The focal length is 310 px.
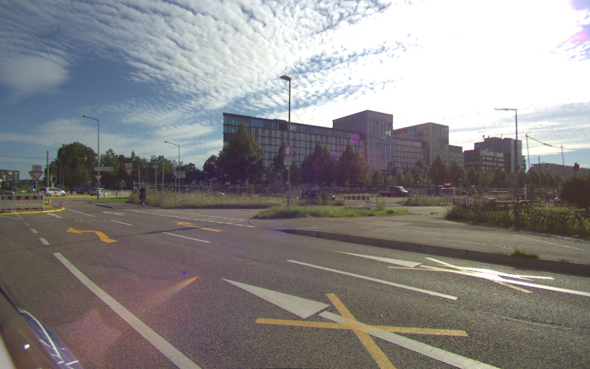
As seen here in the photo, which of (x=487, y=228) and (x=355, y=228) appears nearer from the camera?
(x=355, y=228)

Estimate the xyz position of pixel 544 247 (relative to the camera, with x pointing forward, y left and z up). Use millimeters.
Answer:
(6566, -5443, -1340)

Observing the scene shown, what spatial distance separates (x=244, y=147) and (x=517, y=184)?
48.4m

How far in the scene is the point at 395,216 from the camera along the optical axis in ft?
57.1

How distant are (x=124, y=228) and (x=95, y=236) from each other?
2.08 m

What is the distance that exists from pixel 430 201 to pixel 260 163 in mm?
34889

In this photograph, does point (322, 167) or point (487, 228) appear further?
point (322, 167)

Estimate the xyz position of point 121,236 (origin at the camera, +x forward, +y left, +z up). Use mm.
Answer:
(9283, 5114, -1555)

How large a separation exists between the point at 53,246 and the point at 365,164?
7314 centimetres

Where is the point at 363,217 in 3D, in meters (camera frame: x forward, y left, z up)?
(16.01, -3.83, -1.74)

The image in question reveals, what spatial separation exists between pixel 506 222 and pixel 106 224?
16.0 metres

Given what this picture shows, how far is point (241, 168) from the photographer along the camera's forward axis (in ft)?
195

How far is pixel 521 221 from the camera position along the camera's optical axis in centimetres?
1078

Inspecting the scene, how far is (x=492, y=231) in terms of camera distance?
9671 millimetres

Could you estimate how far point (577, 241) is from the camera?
24.2 feet

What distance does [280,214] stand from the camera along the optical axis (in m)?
15.5

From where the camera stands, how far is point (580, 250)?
6417 mm

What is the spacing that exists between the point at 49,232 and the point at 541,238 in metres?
15.0

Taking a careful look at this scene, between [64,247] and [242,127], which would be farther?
[242,127]

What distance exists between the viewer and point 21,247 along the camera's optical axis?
7.66 metres

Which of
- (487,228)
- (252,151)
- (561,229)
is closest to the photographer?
(561,229)

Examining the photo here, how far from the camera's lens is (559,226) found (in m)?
9.36

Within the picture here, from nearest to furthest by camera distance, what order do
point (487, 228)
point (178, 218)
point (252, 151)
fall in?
point (487, 228) < point (178, 218) < point (252, 151)
